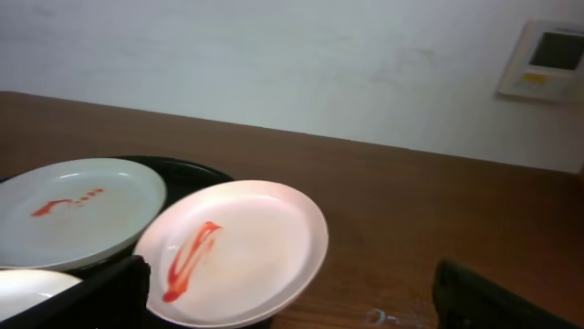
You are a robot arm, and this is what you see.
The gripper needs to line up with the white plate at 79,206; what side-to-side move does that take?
Left: 9.8 inches
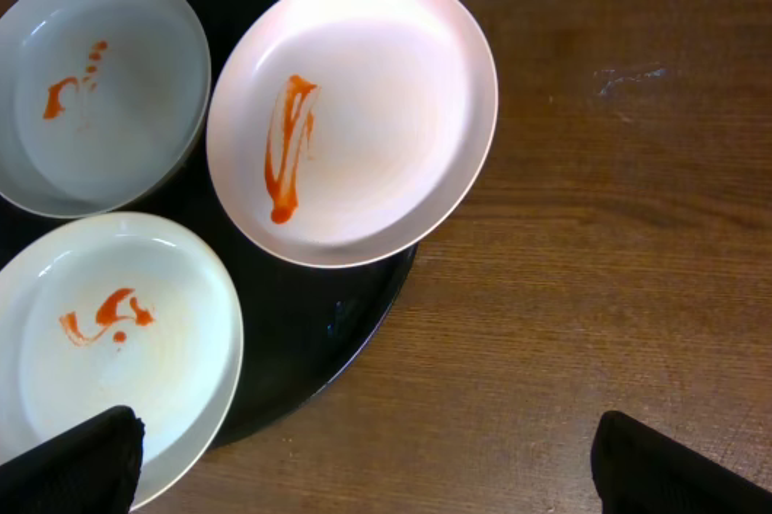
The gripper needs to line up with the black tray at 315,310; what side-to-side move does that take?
Left: 1.3 inches
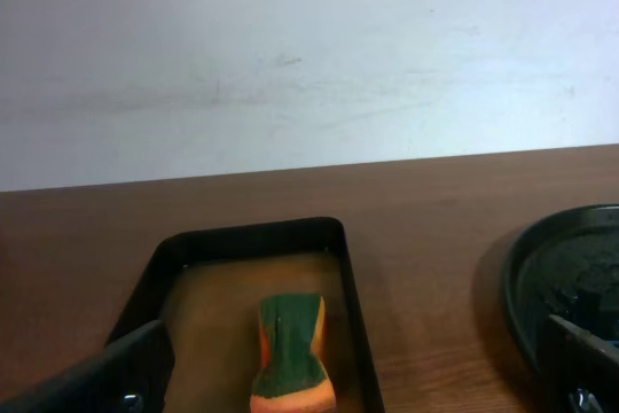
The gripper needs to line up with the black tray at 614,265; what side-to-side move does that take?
Right: 10.1 inches
